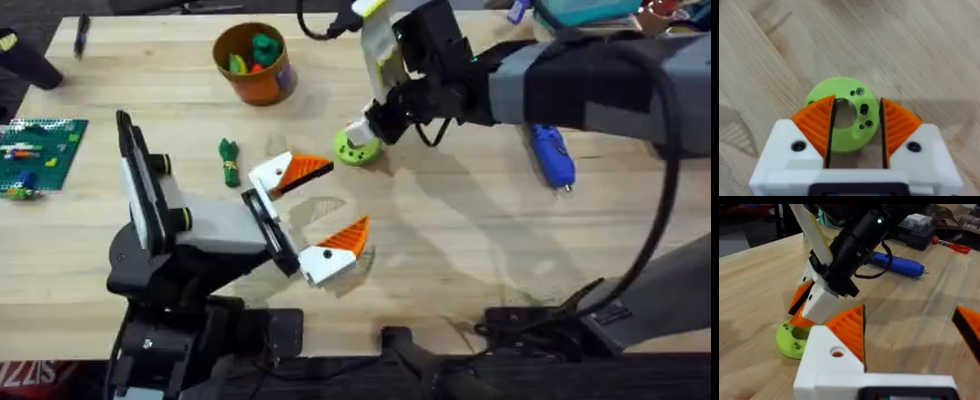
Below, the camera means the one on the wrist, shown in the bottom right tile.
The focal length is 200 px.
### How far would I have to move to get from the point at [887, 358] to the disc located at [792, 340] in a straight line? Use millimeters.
167 millimeters

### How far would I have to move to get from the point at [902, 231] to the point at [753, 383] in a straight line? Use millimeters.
730 millimeters

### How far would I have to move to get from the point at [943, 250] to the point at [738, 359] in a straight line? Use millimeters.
800 millimeters

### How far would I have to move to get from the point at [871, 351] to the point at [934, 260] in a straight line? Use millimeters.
504 millimeters

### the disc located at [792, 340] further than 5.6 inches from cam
yes

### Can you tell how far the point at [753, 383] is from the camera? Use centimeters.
29.7 centimeters

